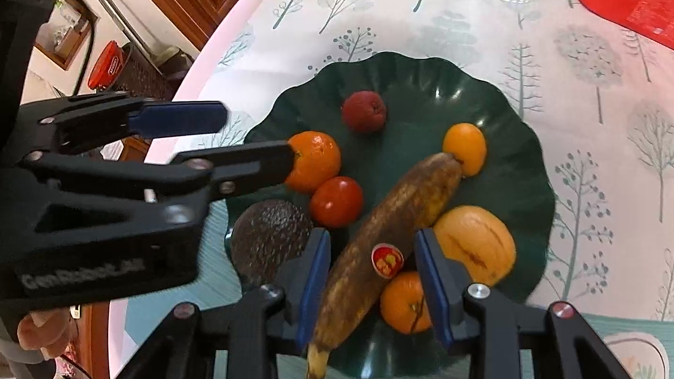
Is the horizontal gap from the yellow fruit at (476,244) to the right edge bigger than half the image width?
no
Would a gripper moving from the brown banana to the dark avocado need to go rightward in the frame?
no
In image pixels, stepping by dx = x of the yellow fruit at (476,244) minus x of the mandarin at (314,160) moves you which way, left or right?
right
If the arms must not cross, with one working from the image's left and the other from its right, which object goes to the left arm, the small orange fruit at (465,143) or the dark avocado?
the dark avocado
